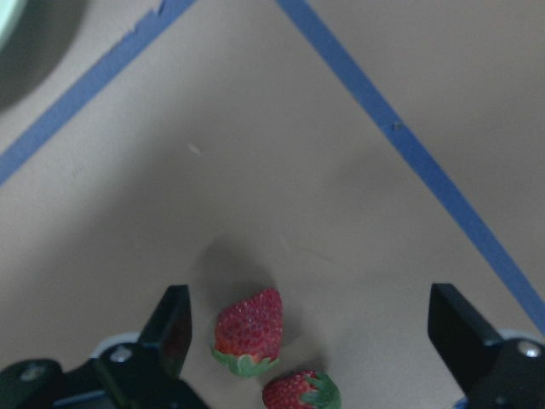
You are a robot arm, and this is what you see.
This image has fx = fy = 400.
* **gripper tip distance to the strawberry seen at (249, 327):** 31 mm.
